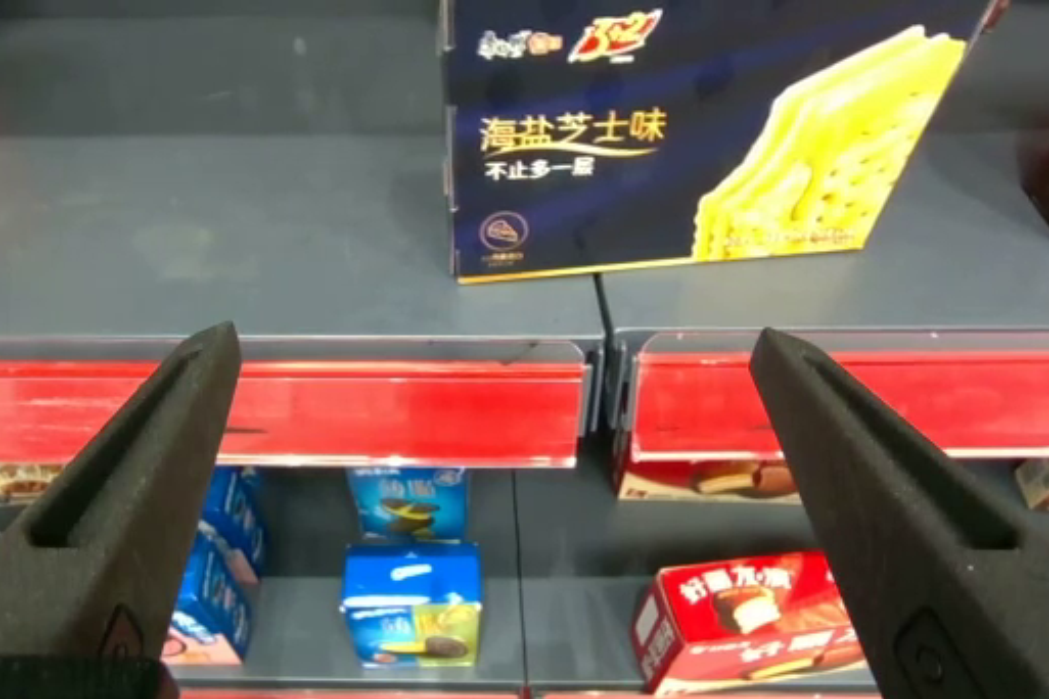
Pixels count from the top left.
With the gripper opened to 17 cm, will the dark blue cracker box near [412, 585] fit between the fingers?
Yes.
